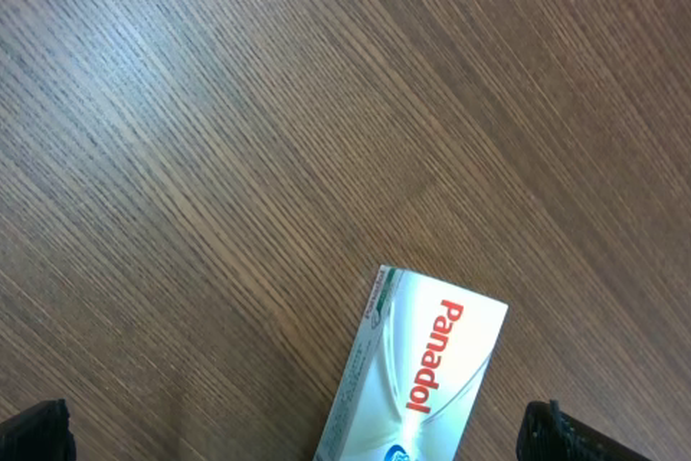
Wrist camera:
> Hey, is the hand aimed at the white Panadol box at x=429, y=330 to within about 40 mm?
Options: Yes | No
No
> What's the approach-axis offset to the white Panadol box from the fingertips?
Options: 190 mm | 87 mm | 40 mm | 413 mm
87 mm
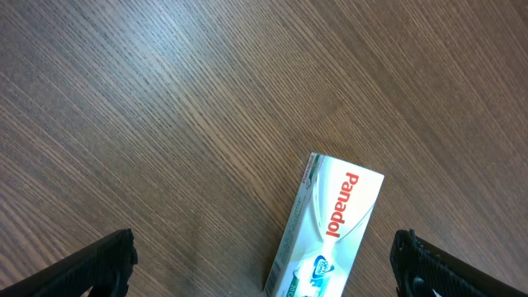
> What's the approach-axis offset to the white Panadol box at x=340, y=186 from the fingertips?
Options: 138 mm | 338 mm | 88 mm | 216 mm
88 mm
